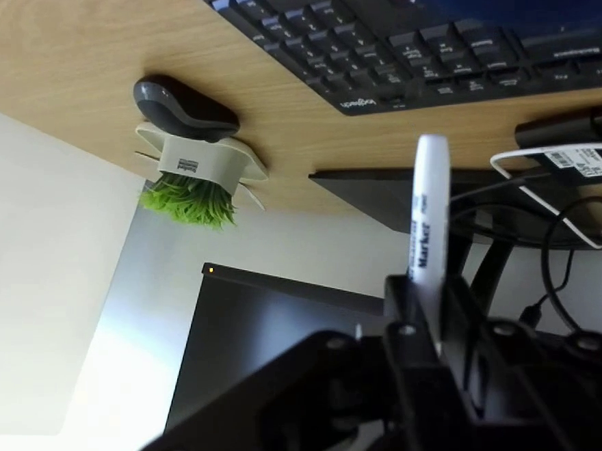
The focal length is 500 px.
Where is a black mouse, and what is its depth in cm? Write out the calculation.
Pixel: (189, 115)
Edge pixels: (171, 134), (195, 91)
Size in pixels = sqrt((195 - 171)^2 + (134 - 91)^2) = 49 px
Real size ≈ 4.7 cm
Depth = focal length * real size / size in pixels = 500 * 4.7 / 49 = 48.0 cm
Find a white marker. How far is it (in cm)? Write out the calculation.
Pixel: (429, 227)
Edge pixels: (410, 236), (447, 238)
Size in pixels = sqrt((447 - 410)^2 + (238 - 236)^2) = 37 px
Real size ≈ 1.1 cm
Depth = focal length * real size / size in pixels = 500 * 1.1 / 37 = 14.9 cm
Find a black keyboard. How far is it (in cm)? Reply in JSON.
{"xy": [386, 57], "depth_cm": 28.7}
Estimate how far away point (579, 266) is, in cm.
60.4
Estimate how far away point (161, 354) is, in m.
1.034
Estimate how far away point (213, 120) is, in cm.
46.6
